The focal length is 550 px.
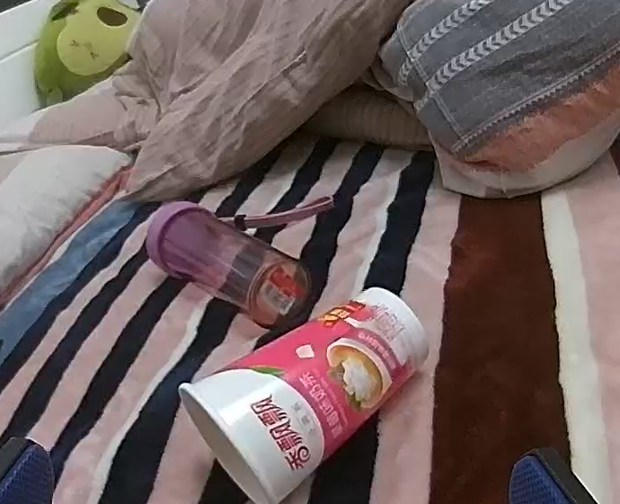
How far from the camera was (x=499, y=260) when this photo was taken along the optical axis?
0.387 m

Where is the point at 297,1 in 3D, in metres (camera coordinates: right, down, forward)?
(-0.011, -0.293, 0.599)

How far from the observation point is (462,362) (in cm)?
31.6

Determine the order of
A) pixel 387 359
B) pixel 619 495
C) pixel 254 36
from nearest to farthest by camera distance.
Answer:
pixel 619 495, pixel 387 359, pixel 254 36

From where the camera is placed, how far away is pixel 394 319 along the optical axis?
300 millimetres

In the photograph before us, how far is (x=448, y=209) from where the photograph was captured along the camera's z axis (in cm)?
48.2

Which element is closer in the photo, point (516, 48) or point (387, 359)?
point (387, 359)

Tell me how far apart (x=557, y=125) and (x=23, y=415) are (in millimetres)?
499

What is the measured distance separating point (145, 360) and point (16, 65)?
3.290 ft

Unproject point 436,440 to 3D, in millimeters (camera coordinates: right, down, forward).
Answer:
(68, 99, 277)

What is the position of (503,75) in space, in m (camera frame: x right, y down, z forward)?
(0.161, -0.148, 0.424)

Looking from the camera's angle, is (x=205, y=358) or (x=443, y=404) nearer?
(x=443, y=404)

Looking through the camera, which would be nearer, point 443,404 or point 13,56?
point 443,404

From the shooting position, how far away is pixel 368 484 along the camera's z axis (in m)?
0.270

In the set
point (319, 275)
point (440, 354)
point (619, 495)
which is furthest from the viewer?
point (319, 275)

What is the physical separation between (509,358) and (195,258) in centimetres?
27.2

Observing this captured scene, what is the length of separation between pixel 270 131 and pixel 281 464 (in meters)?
0.451

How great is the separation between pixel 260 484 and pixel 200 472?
0.288 feet

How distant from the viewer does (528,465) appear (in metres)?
0.100

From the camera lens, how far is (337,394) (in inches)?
10.58

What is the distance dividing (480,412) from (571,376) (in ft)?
0.188

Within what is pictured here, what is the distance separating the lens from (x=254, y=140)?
2.084 feet

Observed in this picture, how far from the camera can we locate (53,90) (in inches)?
44.18
